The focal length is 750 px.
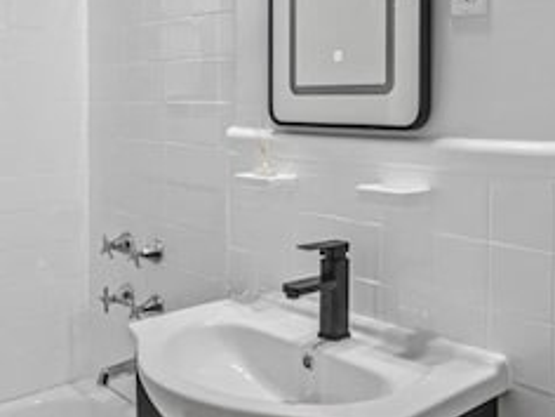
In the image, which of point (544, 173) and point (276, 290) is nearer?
point (544, 173)

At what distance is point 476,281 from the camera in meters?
1.31

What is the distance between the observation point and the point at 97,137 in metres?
2.31

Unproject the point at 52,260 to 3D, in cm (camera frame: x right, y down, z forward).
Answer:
(-70, 15, 234)

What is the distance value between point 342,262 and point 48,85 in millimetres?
1262

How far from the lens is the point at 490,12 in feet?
4.05

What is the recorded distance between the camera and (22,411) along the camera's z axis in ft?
7.32

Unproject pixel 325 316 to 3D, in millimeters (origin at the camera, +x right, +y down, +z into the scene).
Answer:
(88, 193, 1424)

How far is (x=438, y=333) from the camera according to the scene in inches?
54.5

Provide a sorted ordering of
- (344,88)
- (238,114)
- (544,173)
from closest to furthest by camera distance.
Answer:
(544,173), (344,88), (238,114)

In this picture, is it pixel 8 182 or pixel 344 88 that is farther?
pixel 8 182

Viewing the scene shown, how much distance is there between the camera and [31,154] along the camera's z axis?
7.34ft

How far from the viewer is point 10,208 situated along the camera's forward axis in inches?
87.7

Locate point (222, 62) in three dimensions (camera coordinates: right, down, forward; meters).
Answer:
(-0.14, -0.36, 1.81)

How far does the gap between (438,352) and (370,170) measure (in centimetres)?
35

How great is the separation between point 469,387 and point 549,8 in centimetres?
60

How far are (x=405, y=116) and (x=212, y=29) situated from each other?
26.5 inches

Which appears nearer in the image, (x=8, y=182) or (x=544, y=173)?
(x=544, y=173)

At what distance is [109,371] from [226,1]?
971 millimetres

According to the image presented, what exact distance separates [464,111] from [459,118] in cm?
2

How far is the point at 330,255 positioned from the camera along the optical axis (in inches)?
54.9

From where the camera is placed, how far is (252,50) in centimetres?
170

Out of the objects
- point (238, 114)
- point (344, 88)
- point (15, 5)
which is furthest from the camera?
point (15, 5)
